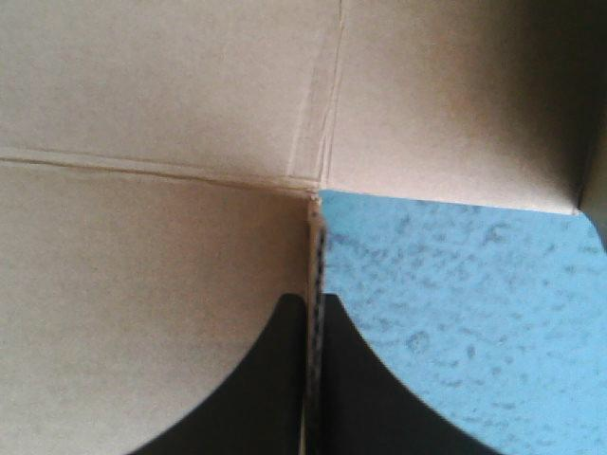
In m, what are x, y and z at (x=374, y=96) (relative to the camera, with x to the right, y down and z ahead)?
(0.024, -0.036, 0.155)

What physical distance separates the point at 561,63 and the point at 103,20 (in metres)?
0.15

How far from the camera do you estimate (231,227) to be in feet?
0.50

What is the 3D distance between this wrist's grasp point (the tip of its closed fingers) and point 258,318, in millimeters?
42

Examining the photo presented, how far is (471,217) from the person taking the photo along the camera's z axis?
174mm

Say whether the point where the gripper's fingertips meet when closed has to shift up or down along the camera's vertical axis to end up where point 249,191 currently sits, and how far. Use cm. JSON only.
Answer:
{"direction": "up", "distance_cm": 3.7}

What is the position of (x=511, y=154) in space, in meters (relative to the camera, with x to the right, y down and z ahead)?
(0.076, -0.019, 0.171)

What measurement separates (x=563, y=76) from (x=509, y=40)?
2.6cm

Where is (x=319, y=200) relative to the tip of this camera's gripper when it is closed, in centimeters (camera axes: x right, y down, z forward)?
(0.4, -3.4, 3.5)

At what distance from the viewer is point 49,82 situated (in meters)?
0.13

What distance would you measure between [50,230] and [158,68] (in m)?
0.06

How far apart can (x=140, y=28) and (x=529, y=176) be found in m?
0.14

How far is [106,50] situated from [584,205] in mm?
178

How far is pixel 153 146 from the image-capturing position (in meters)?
0.14

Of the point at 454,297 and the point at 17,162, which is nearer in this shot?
the point at 17,162

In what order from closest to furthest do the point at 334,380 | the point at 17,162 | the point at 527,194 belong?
1. the point at 334,380
2. the point at 17,162
3. the point at 527,194

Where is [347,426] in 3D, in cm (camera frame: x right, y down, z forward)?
(0.6, 3.1, 6.6)

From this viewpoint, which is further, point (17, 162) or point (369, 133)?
point (369, 133)

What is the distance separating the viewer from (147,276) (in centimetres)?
14.9

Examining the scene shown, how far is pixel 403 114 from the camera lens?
158mm

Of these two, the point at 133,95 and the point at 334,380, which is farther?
the point at 133,95

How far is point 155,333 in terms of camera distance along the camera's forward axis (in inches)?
6.04

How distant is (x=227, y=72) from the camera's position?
0.14 m

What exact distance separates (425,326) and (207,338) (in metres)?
0.08

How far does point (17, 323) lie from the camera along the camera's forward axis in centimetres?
14.3

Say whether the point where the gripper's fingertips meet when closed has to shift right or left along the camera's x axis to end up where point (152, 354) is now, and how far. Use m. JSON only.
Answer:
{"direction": "left", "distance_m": 0.051}

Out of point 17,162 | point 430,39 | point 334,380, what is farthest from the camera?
point 430,39
